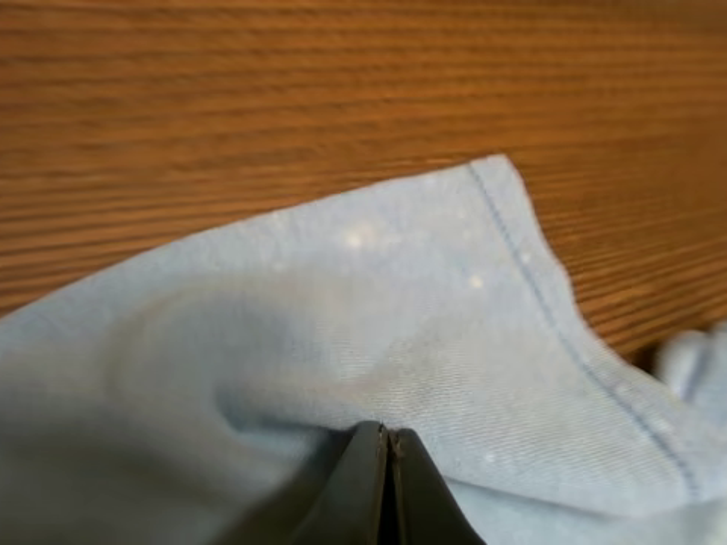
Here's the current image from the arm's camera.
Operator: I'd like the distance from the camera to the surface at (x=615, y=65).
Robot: Somewhere near 22.0 cm.
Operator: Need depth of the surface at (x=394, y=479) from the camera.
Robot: Estimated at 7.3 cm.
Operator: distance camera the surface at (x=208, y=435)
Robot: Its depth is about 10.1 cm.
